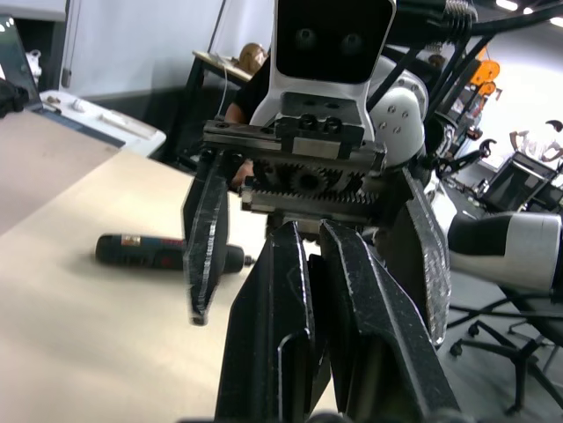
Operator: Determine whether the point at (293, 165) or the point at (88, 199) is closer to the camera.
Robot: point at (293, 165)
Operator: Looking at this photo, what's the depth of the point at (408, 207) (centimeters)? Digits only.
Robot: 12.7
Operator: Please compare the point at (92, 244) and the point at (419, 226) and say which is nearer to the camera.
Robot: point at (419, 226)
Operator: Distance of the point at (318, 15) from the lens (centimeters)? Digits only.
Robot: 12.6
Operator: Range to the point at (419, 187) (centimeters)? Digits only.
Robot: 14.1
